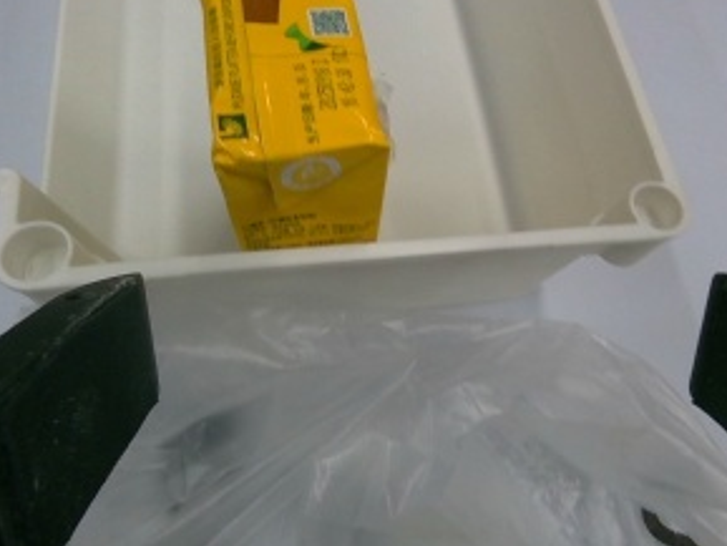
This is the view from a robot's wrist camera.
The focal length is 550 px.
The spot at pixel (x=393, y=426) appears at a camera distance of 16.7 cm.
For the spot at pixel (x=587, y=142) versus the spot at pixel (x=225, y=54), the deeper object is the spot at pixel (x=587, y=142).
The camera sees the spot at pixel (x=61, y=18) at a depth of 23.9 cm.
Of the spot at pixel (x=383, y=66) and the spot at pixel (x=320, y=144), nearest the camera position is the spot at pixel (x=320, y=144).
